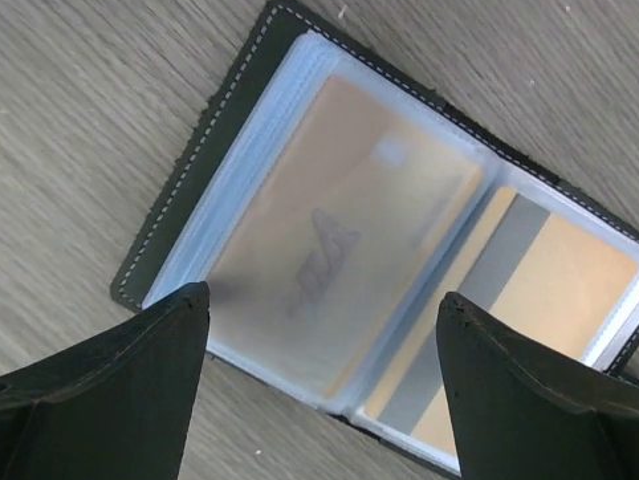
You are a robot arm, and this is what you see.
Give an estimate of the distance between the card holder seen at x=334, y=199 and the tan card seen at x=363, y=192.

~0.9 cm

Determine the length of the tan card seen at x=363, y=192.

8.6 cm end to end.

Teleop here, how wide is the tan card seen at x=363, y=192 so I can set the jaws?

I'd say 5.3 cm.

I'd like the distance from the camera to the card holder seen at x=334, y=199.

Around 15.2 cm.

